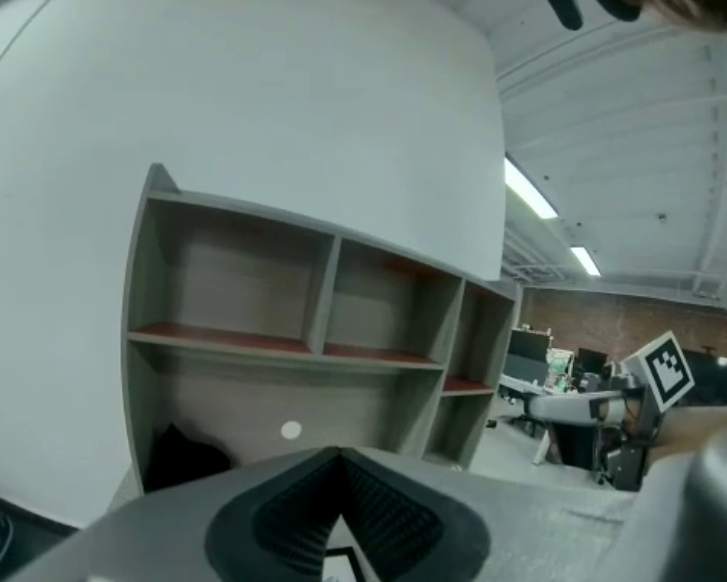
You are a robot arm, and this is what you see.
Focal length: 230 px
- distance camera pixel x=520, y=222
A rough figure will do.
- approx. 314 cm
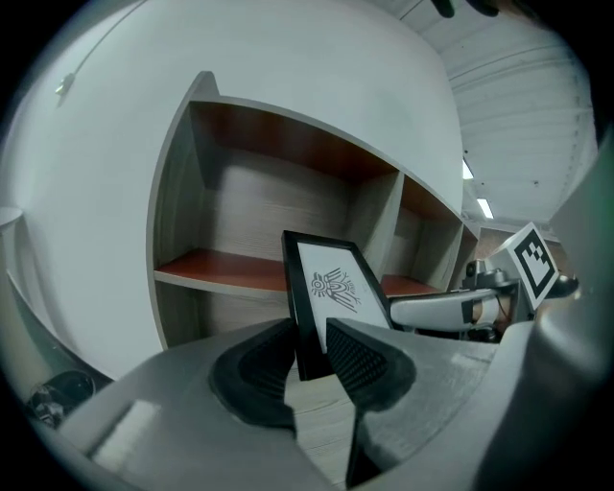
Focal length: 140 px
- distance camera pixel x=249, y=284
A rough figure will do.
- approx. 17 cm
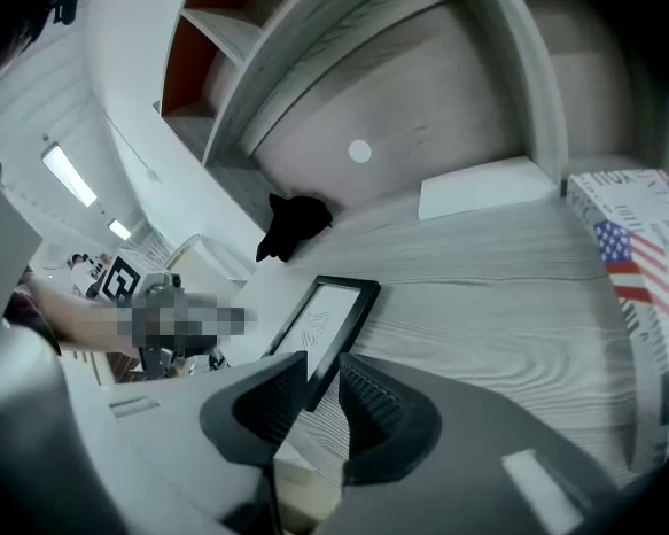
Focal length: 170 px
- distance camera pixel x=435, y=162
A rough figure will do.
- approx. 27 cm
